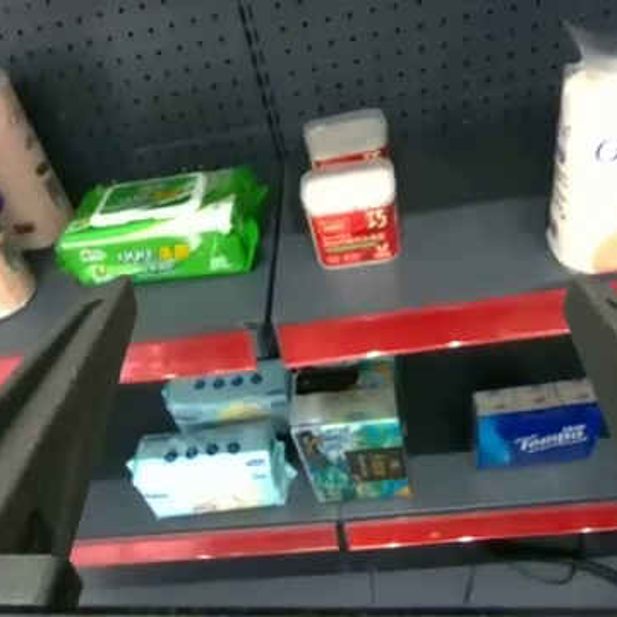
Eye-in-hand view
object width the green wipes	4.2 in
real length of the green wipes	7.8 in
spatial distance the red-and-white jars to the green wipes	7.1 in
